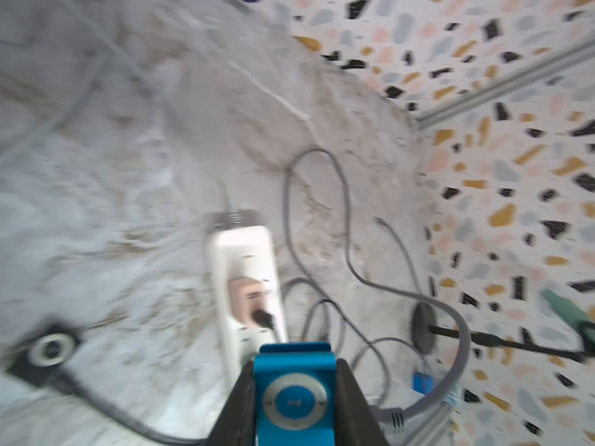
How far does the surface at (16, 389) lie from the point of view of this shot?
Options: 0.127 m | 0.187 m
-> 0.187 m
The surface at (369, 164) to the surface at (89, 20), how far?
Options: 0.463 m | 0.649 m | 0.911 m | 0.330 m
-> 0.463 m
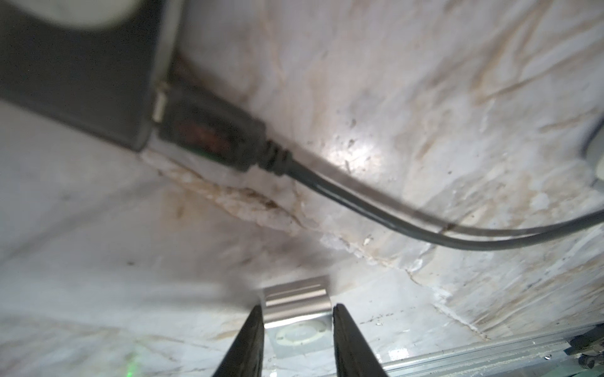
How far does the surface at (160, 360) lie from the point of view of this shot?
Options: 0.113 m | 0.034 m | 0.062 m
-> 0.113 m
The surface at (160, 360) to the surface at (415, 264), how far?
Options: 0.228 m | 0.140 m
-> 0.140 m
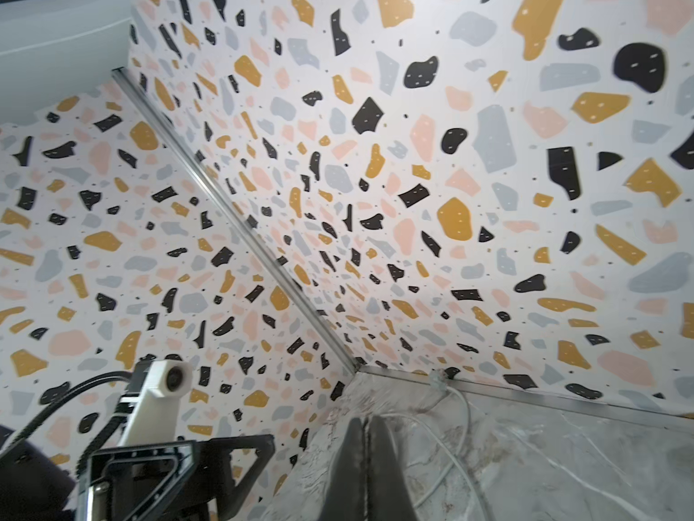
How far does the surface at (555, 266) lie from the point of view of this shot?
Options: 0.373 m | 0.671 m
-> 0.373 m
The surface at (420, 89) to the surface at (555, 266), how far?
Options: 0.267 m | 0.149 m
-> 0.267 m
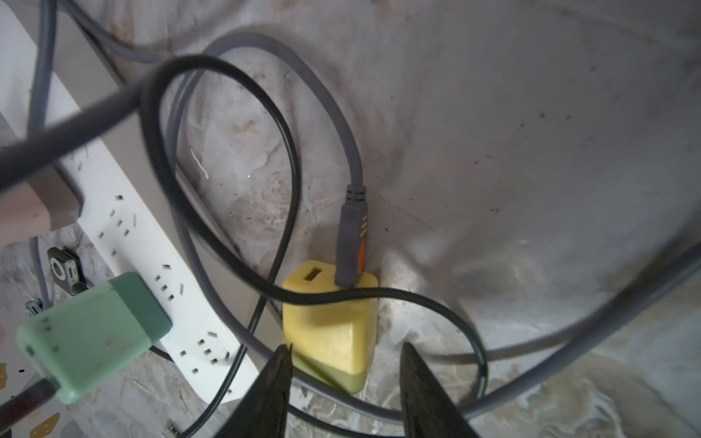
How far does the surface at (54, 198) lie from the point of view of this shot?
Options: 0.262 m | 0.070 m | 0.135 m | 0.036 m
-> 0.135 m
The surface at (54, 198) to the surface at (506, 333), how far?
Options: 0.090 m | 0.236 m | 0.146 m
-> 0.236 m
